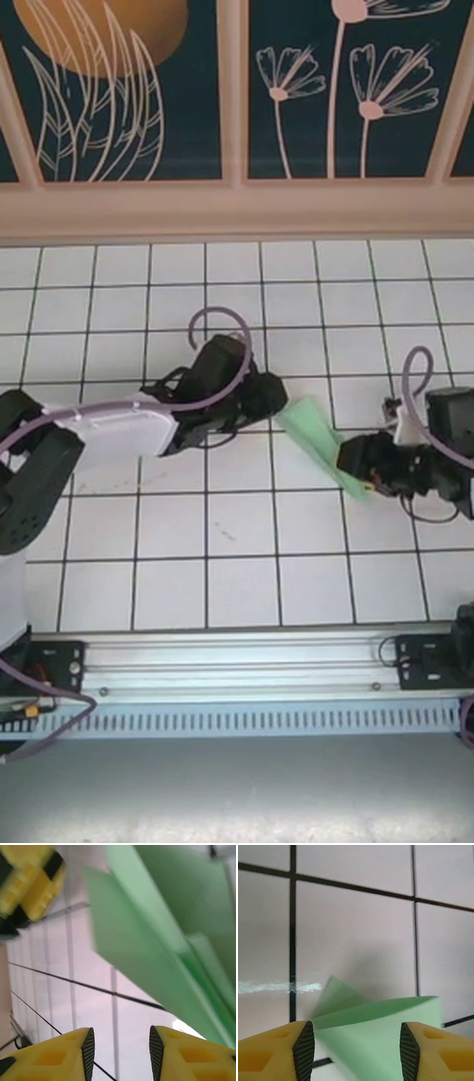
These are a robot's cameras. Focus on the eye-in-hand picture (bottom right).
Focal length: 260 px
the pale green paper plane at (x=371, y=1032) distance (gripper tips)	0.059 meters
